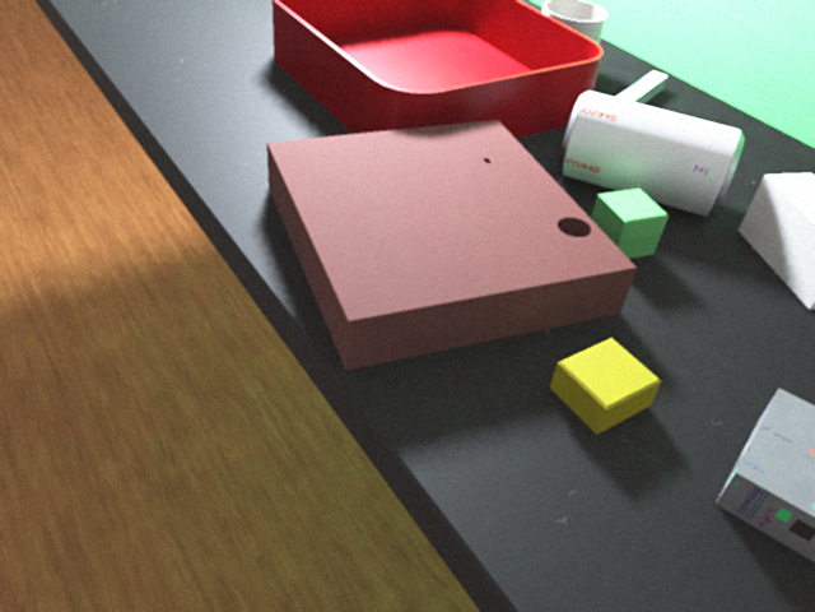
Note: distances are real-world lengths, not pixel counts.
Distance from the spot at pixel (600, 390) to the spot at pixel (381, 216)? 0.172 metres
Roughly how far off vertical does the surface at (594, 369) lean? 90 deg
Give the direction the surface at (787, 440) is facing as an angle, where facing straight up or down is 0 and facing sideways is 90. 0 deg
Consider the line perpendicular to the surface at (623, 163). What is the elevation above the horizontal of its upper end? 5 deg
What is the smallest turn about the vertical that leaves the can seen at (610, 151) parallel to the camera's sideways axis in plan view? 23 deg
